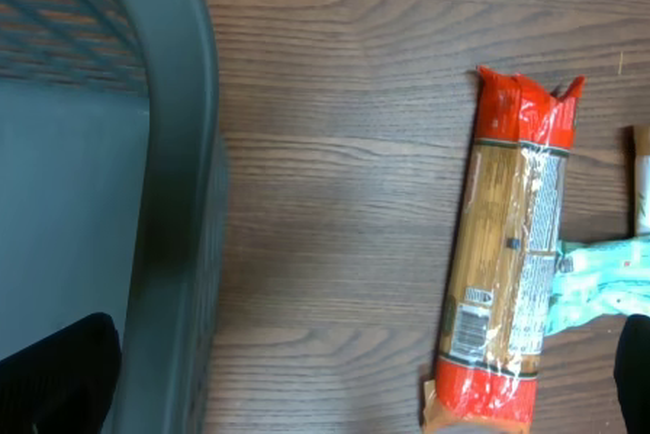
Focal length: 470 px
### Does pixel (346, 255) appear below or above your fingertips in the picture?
Above.

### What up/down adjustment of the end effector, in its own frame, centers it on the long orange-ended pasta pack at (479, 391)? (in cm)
Down: 25.1 cm.

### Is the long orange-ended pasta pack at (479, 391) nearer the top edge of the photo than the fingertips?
No.

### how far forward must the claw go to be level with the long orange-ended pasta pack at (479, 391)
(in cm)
Approximately 19.2 cm.

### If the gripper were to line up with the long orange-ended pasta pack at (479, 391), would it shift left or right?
Right.

